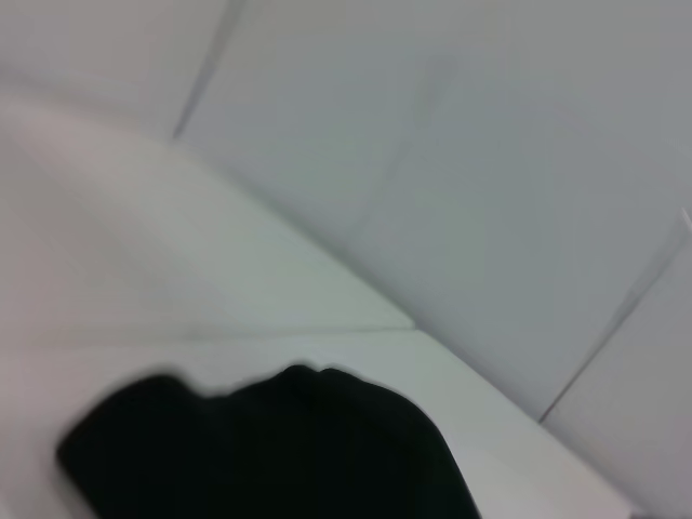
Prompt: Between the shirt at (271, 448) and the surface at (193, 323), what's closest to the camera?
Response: The shirt at (271, 448).

